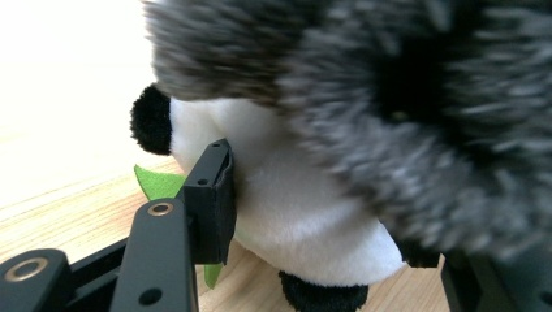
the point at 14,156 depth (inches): 6.4
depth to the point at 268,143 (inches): 3.5
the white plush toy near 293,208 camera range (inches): 3.5
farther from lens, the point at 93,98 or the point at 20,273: point at 93,98
